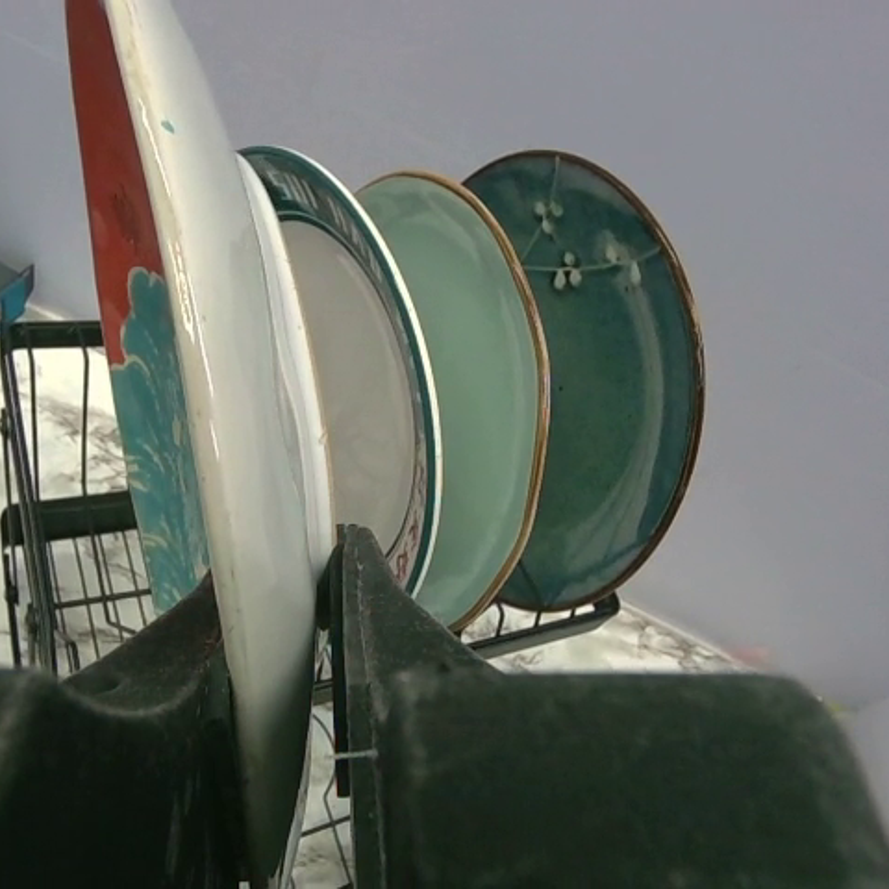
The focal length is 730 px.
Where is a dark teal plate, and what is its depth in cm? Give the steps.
Location: (597, 254)
Edge pixels: (574, 155), (611, 589)
Size in the image = √((611 − 574)² + (589 − 155)²) = 436 px
Actual size ≈ 17.6 cm
Depth = focal length × actual size / size in the image = 730 × 17.6 / 436 = 29.5 cm
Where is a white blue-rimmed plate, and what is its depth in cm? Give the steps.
Location: (378, 393)
Edge pixels: (310, 160), (419, 584)
Size in the image = √((419 − 310)² + (584 − 160)²) = 438 px
Actual size ≈ 14.3 cm
Depth = focal length × actual size / size in the image = 730 × 14.3 / 438 = 23.8 cm
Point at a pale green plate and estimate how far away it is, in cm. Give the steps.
Location: (456, 260)
Edge pixels: (438, 176), (497, 591)
Size in the image = √((497 − 438)² + (591 − 176)²) = 419 px
Actual size ≈ 15.8 cm
Depth = focal length × actual size / size in the image = 730 × 15.8 / 419 = 27.5 cm
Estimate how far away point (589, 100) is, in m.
0.42
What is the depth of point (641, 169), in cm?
43.3
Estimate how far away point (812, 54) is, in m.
0.37
